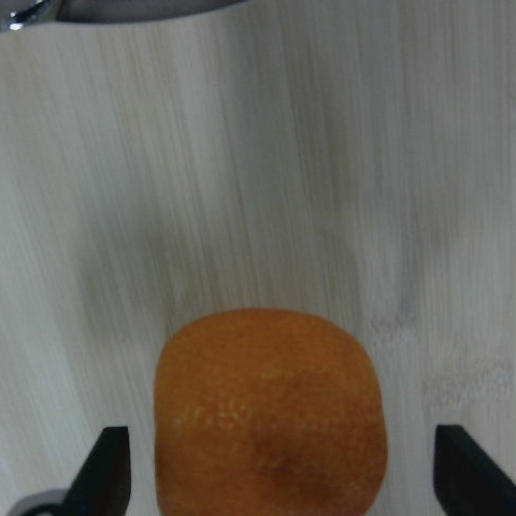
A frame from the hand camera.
Is my end effector aligned on the bamboo cutting board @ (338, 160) inside 4.2 centimeters? No
How far must the jaws travel forward to reach the level of the bamboo cutting board, in centimetres? Number only. 0.9
As the gripper's camera sees it, which way, up or down, to aim at the orange? up
What lateral offset separates the orange from the gripper's fingertips, in centimetres? left: 0.4
